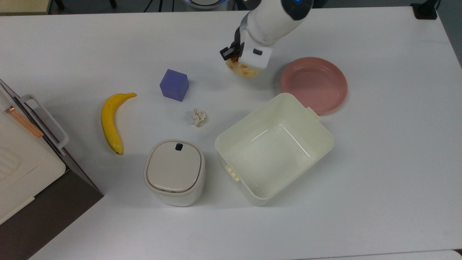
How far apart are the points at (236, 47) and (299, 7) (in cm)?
23.3
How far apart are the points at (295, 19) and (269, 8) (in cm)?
5.3
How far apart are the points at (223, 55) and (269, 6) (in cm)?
24.1
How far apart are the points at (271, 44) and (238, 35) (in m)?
0.092
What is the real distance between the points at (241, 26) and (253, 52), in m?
0.067
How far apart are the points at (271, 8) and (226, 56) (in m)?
0.243
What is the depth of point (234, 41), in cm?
77.7
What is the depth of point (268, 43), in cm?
68.7
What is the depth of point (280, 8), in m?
0.570
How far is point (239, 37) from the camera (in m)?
0.746
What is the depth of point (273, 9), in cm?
58.1
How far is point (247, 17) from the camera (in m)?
0.684
